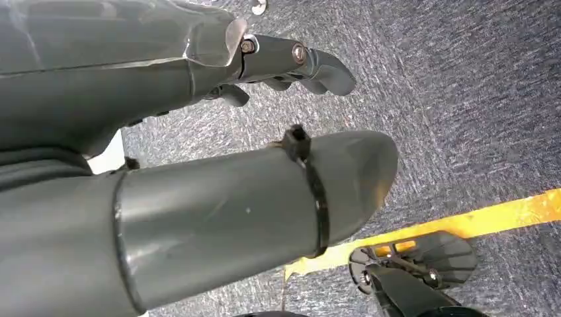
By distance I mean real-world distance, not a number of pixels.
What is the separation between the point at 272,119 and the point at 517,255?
56.4 centimetres

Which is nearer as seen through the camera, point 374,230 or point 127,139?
point 374,230

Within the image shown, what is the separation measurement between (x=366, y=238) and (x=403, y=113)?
268mm

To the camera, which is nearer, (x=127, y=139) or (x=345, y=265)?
(x=345, y=265)

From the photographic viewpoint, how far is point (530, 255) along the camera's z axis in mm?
449

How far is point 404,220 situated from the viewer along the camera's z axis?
0.55 metres

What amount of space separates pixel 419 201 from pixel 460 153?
0.376 ft

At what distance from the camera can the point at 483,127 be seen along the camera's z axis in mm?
487

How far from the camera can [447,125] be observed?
51.7 centimetres

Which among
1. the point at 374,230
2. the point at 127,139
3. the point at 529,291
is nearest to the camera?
the point at 529,291

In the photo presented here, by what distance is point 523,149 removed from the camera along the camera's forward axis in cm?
45.7

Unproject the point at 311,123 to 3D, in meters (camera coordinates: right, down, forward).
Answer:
(0.063, -0.088, 0.674)

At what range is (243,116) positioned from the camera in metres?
0.79

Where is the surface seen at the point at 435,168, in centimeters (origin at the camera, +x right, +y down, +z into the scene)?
(28.0, 1.6, 52.6)

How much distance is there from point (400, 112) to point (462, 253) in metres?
0.28

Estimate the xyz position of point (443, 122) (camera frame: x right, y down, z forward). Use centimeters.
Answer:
(29.3, -7.0, 52.1)

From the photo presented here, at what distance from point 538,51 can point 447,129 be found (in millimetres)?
174

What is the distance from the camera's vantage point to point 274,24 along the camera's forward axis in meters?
0.74

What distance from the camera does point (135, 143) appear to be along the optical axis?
1079mm

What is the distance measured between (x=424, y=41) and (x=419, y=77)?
71 mm

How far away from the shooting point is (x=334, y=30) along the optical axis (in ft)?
2.13

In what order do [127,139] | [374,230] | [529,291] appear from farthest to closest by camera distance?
[127,139] > [374,230] > [529,291]
